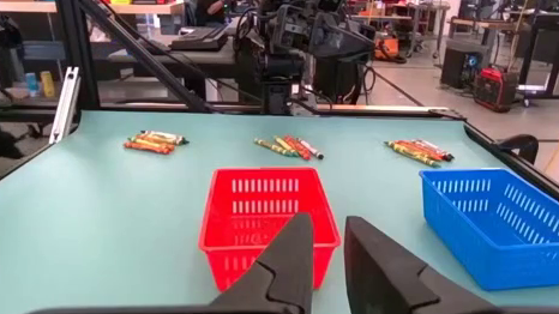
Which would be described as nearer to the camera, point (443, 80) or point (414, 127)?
point (414, 127)

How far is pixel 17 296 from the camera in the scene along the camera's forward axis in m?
0.331

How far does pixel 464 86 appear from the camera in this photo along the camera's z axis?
3.920 meters

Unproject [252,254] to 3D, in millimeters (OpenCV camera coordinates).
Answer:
(-21, 77, 308)

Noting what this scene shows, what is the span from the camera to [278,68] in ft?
2.381

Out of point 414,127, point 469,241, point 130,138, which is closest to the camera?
point 469,241

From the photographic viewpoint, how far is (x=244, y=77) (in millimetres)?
1096

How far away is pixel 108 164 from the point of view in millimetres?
586

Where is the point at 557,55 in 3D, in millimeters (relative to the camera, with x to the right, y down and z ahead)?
(2737, -1000, 3738)

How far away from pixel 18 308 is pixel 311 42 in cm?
45.8

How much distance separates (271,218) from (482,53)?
3.998 m

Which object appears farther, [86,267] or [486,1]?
[486,1]

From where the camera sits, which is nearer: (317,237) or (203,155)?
(317,237)

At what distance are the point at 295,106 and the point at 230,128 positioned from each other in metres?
0.147

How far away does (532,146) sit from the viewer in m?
0.630

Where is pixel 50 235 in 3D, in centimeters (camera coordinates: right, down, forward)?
(-24.0, 8.3, 41.6)

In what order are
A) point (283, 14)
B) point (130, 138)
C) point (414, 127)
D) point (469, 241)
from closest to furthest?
point (469, 241) < point (283, 14) < point (130, 138) < point (414, 127)

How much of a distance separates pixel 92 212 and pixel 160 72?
1.152 feet

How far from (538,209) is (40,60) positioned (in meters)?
3.197

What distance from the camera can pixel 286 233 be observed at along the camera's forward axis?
91 mm

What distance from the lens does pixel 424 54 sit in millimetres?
4604

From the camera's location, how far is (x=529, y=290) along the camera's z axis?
13.52 inches

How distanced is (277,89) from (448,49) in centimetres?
379.1
